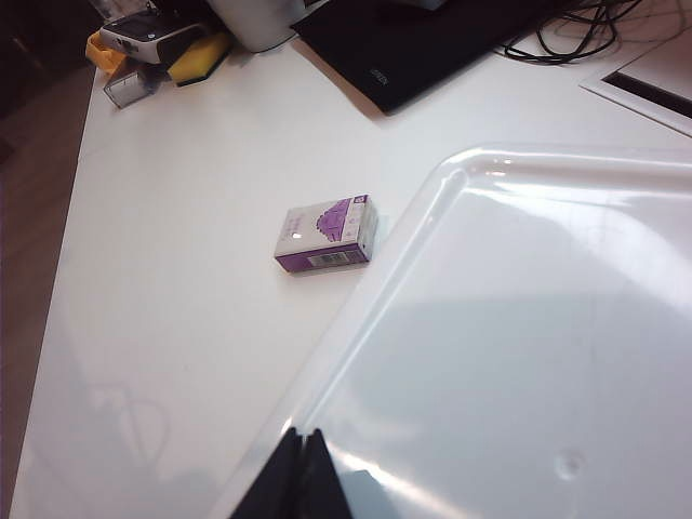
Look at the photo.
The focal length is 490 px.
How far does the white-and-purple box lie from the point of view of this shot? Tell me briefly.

Roughly 38.0 cm.

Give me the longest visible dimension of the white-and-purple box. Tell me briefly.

Looks like 8.1 cm.

